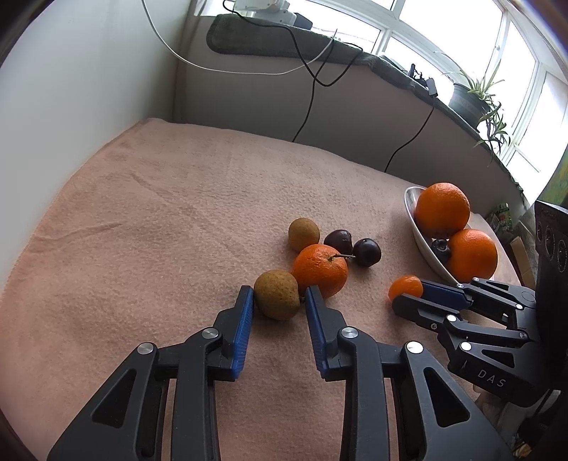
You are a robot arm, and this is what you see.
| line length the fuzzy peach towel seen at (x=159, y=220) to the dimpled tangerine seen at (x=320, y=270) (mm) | 122 |
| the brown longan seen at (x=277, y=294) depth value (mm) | 114 |
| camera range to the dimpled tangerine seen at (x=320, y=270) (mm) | 130 |
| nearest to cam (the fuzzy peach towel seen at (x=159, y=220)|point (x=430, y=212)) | fuzzy peach towel seen at (x=159, y=220) |
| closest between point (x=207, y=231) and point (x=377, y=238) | point (x=207, y=231) |
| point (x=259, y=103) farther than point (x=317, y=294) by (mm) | 258 |
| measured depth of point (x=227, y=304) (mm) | 122 |
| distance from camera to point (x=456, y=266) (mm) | 172 |
